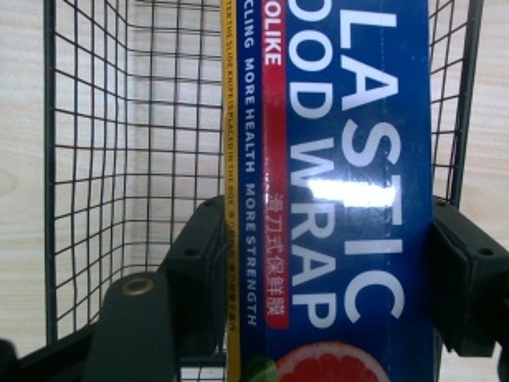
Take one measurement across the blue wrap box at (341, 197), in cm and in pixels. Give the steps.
True span ≈ 4.7 cm
Opposite edges: (227, 199), (430, 196)
Apparent span = √((430 - 227)² + (199 - 196)²) = 203 px
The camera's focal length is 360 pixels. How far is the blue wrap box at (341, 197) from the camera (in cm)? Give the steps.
Depth = focal length × true span / apparent span = 360 × 4.7 / 203 = 8.3 cm
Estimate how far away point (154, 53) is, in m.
0.192
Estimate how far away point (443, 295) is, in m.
0.080
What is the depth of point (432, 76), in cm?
20.9
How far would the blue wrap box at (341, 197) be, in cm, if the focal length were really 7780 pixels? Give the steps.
Depth = focal length × true span / apparent span = 7780 × 4.7 / 203 = 180.1 cm
